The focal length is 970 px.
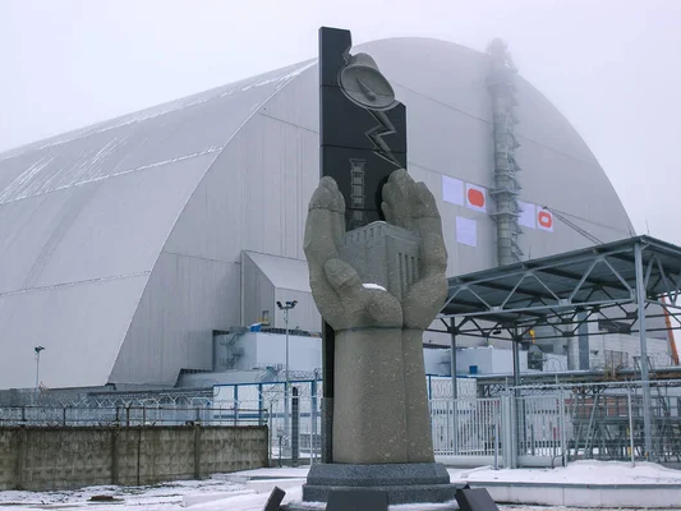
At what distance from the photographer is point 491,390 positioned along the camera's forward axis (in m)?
51.0

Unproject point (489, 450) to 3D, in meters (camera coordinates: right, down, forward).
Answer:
(4.60, 5.99, 29.78)

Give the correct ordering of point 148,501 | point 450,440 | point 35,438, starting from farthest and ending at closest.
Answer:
point 450,440
point 35,438
point 148,501

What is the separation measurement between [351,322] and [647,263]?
22364 millimetres

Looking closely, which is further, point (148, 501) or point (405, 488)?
point (148, 501)

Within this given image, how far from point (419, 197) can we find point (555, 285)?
913 inches

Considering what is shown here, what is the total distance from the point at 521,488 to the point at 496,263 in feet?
160

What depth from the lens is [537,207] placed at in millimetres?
70606

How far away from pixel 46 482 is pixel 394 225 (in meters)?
16.9

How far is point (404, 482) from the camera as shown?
12639 mm

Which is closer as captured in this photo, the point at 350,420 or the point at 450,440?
the point at 350,420

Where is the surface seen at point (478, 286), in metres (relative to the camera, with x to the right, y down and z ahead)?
(5.08, 1.15, 35.63)

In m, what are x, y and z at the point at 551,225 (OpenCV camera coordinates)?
(15.56, -2.22, 71.49)

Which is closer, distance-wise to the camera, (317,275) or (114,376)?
(317,275)

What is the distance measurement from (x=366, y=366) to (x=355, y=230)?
78.7 inches

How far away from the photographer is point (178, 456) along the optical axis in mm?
29824

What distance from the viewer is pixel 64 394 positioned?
4734 cm

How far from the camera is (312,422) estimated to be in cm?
3284

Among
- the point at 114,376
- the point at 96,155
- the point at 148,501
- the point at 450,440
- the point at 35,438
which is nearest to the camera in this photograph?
the point at 148,501

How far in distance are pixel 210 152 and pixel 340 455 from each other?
131 feet

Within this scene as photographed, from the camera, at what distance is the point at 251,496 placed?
18.4 m

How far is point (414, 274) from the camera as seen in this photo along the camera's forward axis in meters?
13.6

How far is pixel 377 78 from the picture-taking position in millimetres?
15270
